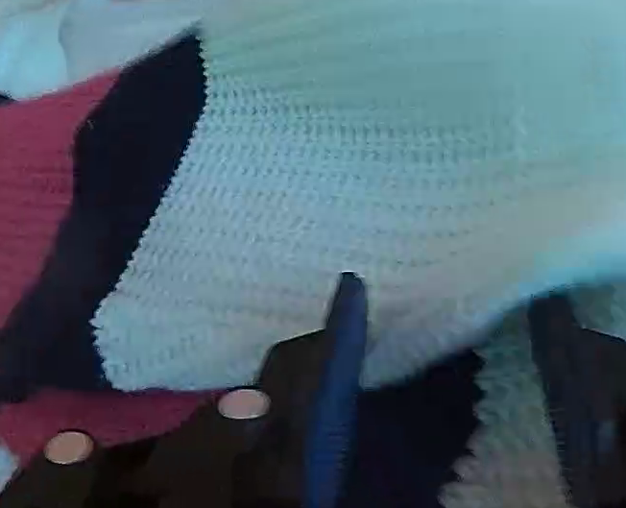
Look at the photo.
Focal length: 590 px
How far away from the viewer does the spot at pixel <589, 418> sit? In cm, please. Leave out the unit. Answer: 7.6
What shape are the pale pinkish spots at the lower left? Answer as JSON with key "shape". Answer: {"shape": "oval"}
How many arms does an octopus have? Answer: An octopus has eight arms.
How much more distant than the spot at pixel <303, 486> is the spot at pixel <408, 175>? In cm, please. Leave out the unit. Answer: 6.0
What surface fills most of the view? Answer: Knitted fabric with colour blocks
distance camera the sweater at <422, 152>
In cm, please. Leave out the unit. Answer: 13.4
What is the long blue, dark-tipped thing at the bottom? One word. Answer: Finger
